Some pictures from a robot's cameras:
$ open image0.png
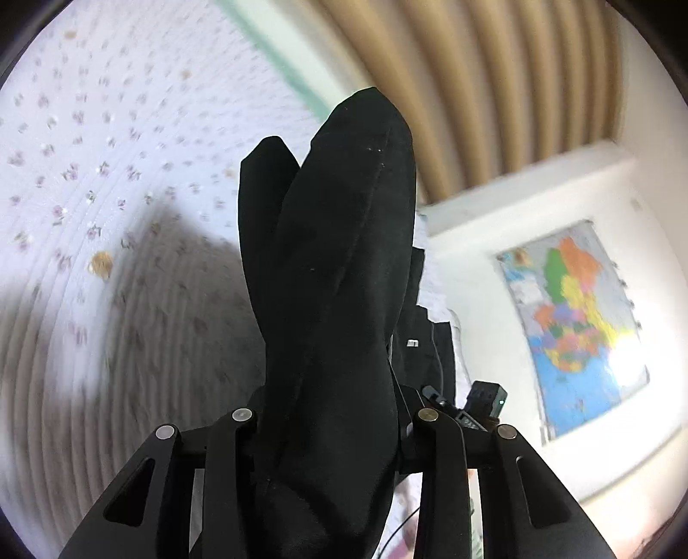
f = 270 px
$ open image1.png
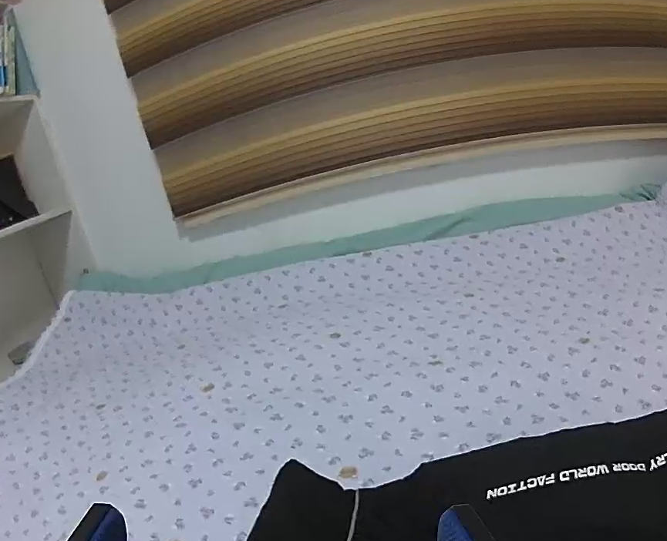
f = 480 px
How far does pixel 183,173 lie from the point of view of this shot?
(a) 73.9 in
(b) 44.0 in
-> b
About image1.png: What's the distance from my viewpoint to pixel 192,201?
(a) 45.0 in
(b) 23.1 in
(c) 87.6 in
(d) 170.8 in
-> a
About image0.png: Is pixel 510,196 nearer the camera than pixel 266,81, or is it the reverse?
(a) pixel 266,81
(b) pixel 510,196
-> a
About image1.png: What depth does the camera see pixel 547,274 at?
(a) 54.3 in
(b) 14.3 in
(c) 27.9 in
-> c
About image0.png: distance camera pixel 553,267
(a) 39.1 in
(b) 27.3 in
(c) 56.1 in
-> a
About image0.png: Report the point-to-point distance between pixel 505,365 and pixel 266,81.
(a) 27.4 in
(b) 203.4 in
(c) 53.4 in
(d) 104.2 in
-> c
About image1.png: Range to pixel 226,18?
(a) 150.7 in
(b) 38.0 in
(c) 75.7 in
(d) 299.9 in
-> b
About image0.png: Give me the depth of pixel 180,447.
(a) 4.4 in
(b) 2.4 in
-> b
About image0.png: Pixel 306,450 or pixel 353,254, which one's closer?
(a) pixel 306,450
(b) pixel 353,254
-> a
